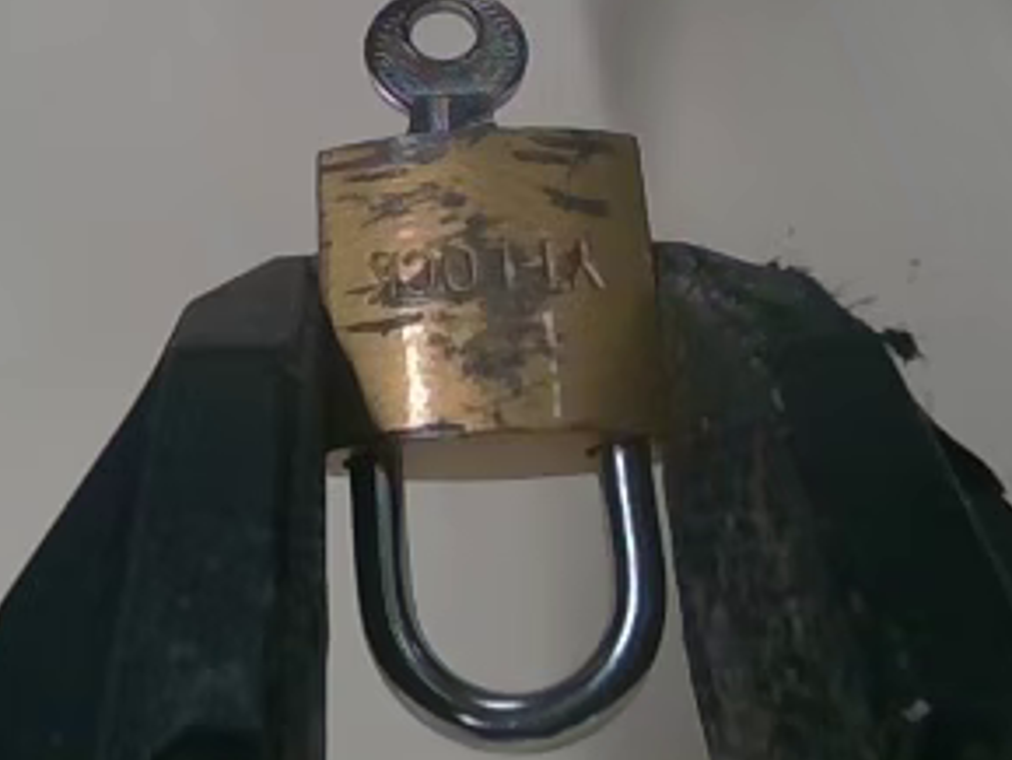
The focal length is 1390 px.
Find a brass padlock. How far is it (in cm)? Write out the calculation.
Position in the image: (488, 253)
Endpoints: (356, 379), (659, 349)
Size in pixels = sqrt((659 - 356)^2 + (379 - 349)^2) = 304 px
Real size: about 2.0 cm
Distance = focal length * real size / size in pixels = 1390 * 2.0 / 304 = 9.1 cm
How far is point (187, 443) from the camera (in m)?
0.073
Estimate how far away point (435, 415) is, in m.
0.089
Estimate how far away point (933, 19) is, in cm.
21.1
